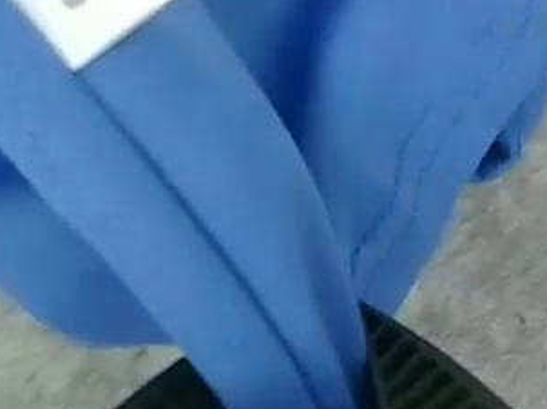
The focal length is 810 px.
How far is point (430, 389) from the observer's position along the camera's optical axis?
0.106 metres

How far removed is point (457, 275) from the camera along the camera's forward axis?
228 millimetres

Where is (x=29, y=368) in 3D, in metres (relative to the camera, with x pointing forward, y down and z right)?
(0.217, 0.041, -0.060)

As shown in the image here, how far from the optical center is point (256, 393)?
106mm

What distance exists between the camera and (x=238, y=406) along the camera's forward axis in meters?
0.106

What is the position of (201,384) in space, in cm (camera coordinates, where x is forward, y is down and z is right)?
(11.0, 2.4, -0.9)

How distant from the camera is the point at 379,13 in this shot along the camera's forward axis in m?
0.170

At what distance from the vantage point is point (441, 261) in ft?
0.741

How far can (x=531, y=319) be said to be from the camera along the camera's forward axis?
9.34 inches

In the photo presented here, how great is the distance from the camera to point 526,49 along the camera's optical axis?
0.180 meters

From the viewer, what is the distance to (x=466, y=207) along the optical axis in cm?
22.2

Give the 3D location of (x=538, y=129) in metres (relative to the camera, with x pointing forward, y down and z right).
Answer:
(0.218, -0.021, 0.073)
